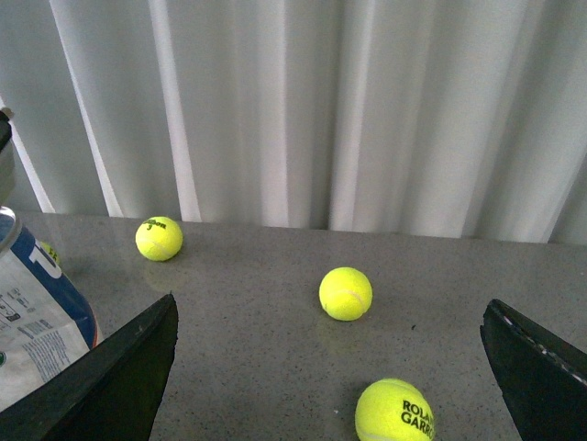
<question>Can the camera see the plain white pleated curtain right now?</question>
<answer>yes</answer>
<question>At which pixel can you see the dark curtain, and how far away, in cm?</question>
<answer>I can't answer that: there isn't a dark curtain in the photo.</answer>
